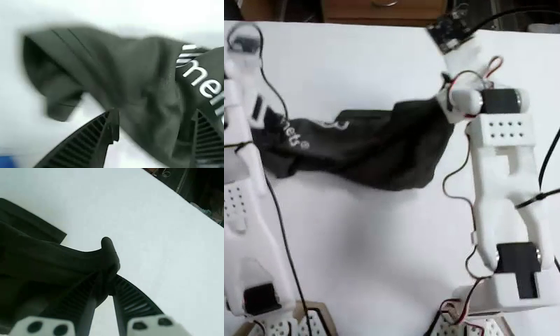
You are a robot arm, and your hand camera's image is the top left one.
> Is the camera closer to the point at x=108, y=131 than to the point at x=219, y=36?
Yes
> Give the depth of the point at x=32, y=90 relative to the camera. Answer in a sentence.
It's roughly 18.9 cm from the lens.
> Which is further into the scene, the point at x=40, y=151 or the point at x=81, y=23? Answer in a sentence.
I think the point at x=40, y=151.
